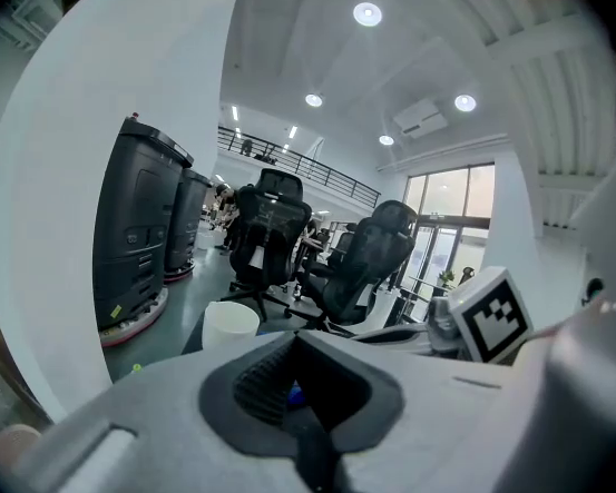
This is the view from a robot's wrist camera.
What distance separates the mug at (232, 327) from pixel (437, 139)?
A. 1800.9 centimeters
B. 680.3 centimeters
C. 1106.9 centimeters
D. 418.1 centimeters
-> B. 680.3 centimeters
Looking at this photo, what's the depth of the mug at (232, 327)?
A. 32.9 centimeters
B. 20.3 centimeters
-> B. 20.3 centimeters
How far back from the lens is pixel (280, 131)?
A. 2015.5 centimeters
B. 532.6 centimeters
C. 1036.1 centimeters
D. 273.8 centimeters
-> B. 532.6 centimeters
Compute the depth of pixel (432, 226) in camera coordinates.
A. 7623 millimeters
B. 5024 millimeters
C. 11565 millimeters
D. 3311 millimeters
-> B. 5024 millimeters
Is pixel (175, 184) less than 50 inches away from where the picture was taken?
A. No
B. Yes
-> B. Yes
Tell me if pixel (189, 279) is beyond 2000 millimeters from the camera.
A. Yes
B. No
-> B. No
